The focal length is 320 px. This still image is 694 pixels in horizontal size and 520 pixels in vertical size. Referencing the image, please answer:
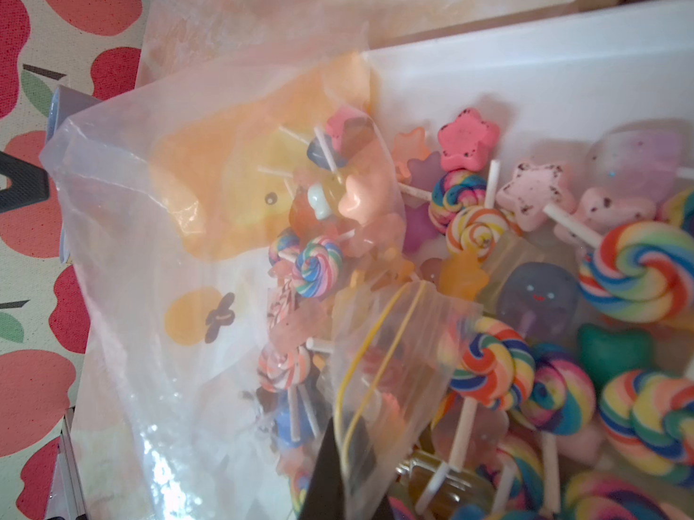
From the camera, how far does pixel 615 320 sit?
9.7 cm

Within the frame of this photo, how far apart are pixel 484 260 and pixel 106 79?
2.138 feet

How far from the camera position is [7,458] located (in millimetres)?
556

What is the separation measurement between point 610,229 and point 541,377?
4.5cm

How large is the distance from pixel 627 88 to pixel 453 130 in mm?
55

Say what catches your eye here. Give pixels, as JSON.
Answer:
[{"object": "yellow zip strip", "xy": [368, 342]}]

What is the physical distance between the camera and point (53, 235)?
0.51 metres

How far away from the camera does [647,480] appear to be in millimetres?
87

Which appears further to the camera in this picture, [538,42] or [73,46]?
[73,46]

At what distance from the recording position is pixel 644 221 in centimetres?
8.9

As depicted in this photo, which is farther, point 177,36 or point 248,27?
point 177,36

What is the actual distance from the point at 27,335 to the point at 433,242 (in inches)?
27.63

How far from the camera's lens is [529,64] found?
0.12m

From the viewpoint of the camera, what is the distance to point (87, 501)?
0.44 m

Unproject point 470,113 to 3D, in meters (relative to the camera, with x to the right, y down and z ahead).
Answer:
(0.049, -0.055, 0.127)

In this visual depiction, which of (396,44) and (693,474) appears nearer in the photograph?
(693,474)

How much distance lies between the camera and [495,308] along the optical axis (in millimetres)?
111

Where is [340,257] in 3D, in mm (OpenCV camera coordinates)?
(-3, -1, 136)
